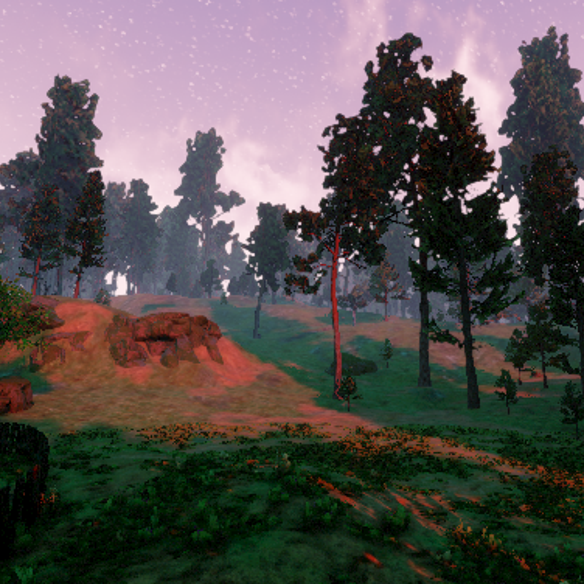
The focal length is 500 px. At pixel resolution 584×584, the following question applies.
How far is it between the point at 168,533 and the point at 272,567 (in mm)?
2519

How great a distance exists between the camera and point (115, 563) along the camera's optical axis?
29.3 ft

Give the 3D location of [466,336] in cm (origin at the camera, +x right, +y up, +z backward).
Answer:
(1610, -396, -4451)

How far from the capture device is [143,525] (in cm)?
1027

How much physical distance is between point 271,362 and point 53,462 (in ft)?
152

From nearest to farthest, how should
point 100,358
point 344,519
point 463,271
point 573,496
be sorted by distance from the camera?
point 344,519 < point 573,496 < point 463,271 < point 100,358

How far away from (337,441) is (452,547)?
19.0m

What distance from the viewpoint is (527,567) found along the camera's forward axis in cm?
1052

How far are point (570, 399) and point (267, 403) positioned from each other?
25.0m

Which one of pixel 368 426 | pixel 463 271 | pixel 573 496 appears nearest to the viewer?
pixel 573 496

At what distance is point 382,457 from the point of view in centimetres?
2469

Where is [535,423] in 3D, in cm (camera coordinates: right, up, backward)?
(1826, -974, -3635)

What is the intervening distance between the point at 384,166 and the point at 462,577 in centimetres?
4591

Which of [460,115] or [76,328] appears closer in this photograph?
[460,115]

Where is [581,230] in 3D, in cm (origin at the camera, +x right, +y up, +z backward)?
(2325, 493, -3754)

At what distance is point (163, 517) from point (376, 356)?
6153 centimetres

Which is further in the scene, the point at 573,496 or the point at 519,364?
the point at 519,364

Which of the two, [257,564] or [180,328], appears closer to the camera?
[257,564]

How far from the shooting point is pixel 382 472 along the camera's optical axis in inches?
807

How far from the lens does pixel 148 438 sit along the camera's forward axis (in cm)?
3451

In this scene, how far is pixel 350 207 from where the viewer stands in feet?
165

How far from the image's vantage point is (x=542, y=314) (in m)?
50.2

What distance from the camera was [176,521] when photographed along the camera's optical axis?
35.7 feet
